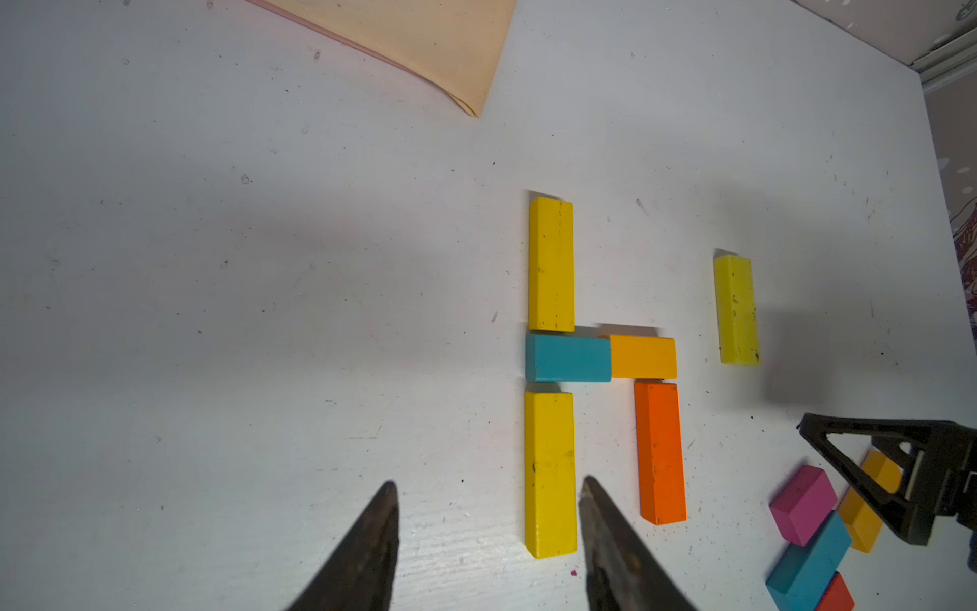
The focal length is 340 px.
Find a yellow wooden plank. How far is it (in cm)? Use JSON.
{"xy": [734, 270], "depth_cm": 30.0}
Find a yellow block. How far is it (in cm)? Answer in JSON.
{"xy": [551, 469], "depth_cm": 21.6}
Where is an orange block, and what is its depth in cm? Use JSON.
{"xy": [656, 397], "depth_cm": 25.2}
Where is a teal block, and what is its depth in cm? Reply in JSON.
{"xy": [561, 357], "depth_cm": 23.0}
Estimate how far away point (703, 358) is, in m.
0.29
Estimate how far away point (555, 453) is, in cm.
21.9
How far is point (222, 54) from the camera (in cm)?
20.6
